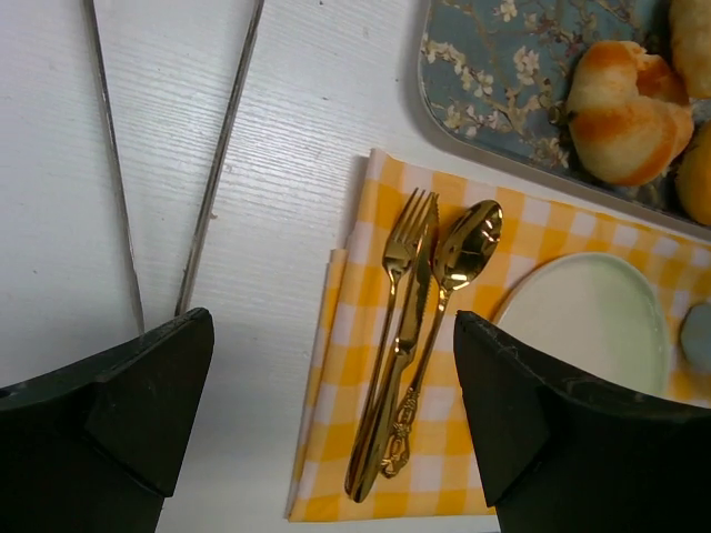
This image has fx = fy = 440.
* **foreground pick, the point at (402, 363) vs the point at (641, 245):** the point at (402, 363)
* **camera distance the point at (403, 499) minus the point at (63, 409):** 24.0cm
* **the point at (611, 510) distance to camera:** 6.4cm
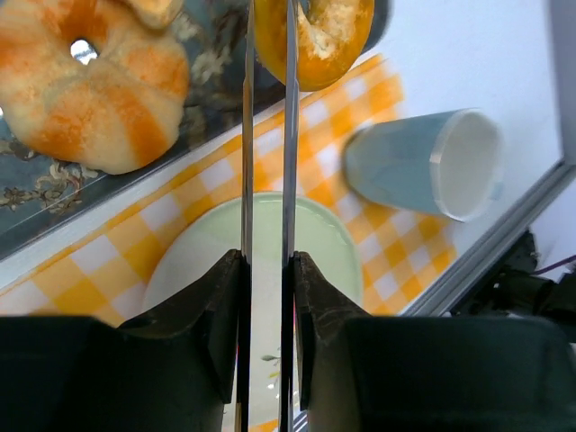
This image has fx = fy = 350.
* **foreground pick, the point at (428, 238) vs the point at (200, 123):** the point at (200, 123)
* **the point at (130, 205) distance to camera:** 24.6cm
